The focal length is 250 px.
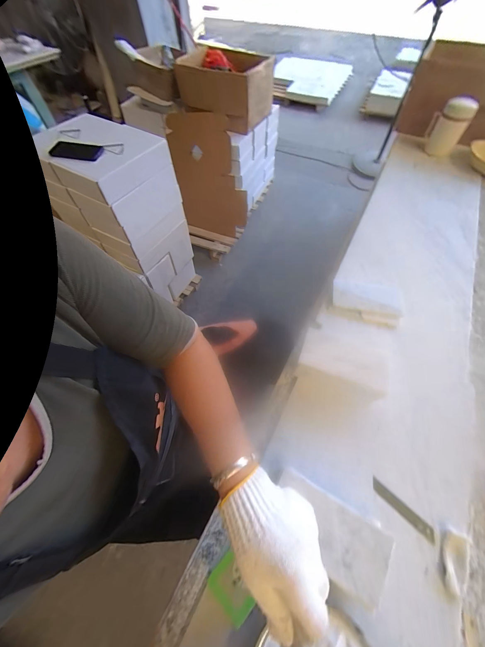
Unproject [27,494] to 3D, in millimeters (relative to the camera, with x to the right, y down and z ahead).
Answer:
(-173, 138, 202)

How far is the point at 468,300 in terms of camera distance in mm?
595

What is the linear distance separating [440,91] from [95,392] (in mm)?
1518

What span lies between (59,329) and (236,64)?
64.97 inches

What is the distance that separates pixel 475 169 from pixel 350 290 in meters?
0.76

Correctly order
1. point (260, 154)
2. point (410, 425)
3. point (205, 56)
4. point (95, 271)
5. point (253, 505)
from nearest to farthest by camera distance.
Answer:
point (95, 271)
point (253, 505)
point (410, 425)
point (205, 56)
point (260, 154)

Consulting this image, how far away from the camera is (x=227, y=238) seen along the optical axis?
1636mm

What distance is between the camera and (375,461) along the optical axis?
1.365ft

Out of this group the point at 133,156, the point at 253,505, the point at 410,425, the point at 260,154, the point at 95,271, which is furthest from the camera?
the point at 260,154

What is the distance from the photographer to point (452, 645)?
0.32m

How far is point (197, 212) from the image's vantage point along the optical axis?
1.62m

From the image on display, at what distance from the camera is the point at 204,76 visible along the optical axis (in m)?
1.03

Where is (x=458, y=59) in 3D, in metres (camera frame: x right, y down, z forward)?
(0.782, -0.955, 0.910)

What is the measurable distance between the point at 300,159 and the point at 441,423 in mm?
2303

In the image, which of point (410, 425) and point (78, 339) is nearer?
point (78, 339)

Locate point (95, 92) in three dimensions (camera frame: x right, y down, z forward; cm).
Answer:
(-116.7, -184.1, 199.9)

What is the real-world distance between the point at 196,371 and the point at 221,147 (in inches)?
54.37

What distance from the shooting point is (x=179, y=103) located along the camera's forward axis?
3.997 feet

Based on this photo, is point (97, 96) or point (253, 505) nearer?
point (253, 505)

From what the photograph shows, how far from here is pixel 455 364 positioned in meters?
0.51

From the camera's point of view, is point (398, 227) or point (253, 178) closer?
point (398, 227)

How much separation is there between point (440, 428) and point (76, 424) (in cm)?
56.3

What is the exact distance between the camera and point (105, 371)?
0.25 metres
